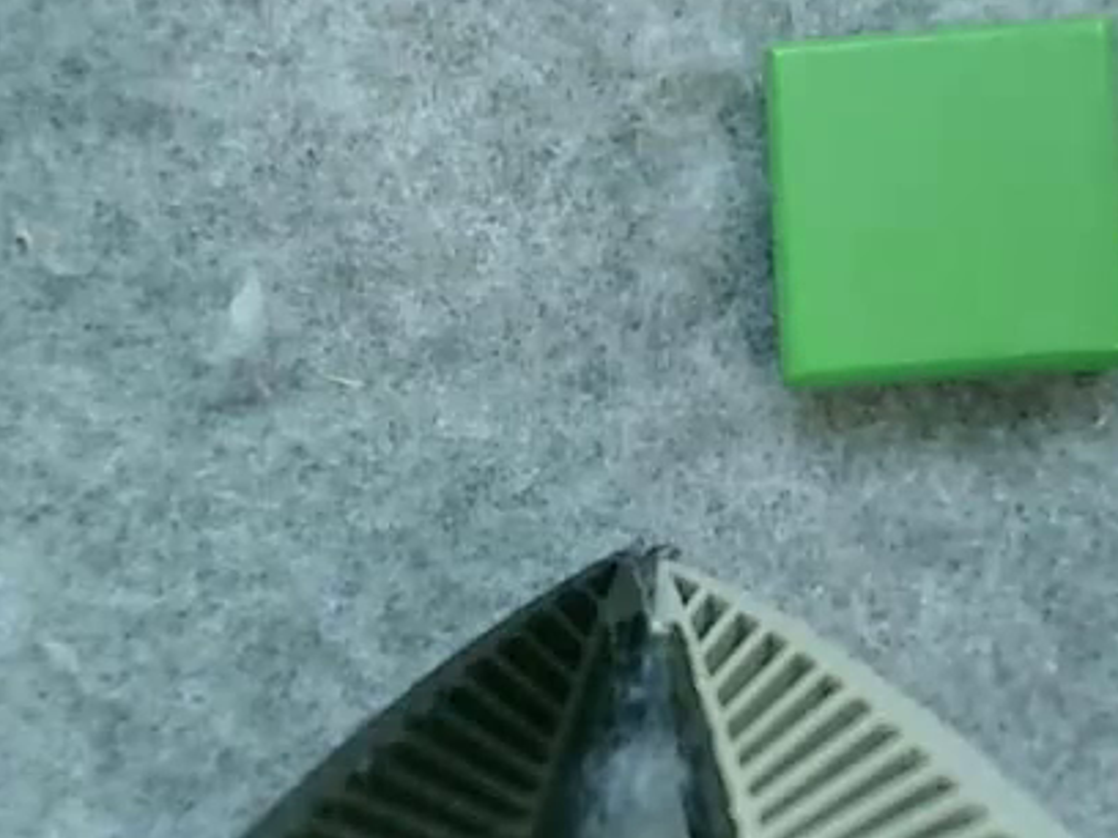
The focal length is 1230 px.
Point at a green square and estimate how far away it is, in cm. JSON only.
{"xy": [952, 198], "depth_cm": 12.2}
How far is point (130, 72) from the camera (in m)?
0.142
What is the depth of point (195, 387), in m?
0.139
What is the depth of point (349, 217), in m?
0.138
